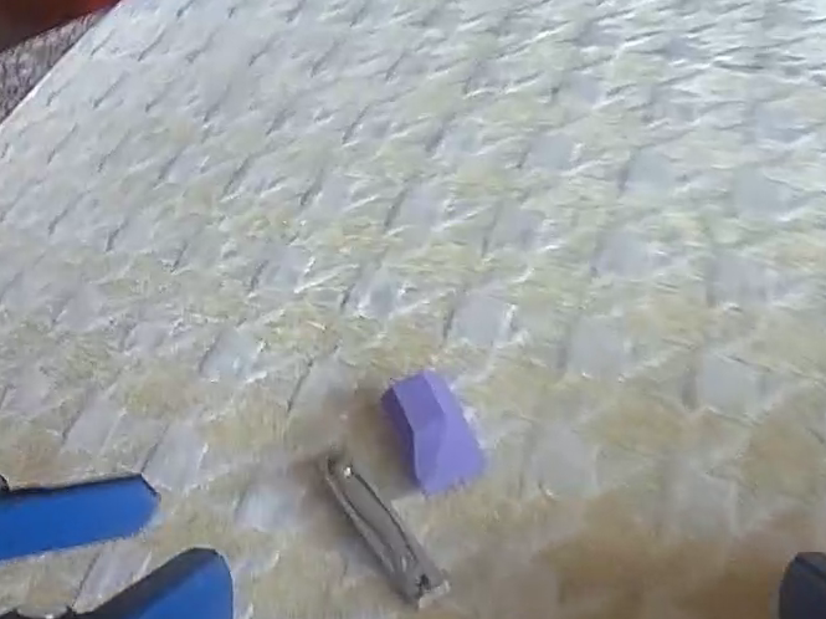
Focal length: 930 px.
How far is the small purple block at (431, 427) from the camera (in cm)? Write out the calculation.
Real size ≈ 3.8 cm
Endpoints: (409, 375), (456, 485)
Apparent size = √((456 - 409)² + (485 - 375)²) = 120 px
Depth = focal length × real size / apparent size = 930 × 3.8 / 120 = 29.4 cm
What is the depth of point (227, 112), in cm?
44.3
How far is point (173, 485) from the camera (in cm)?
30.0
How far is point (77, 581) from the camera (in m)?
0.280
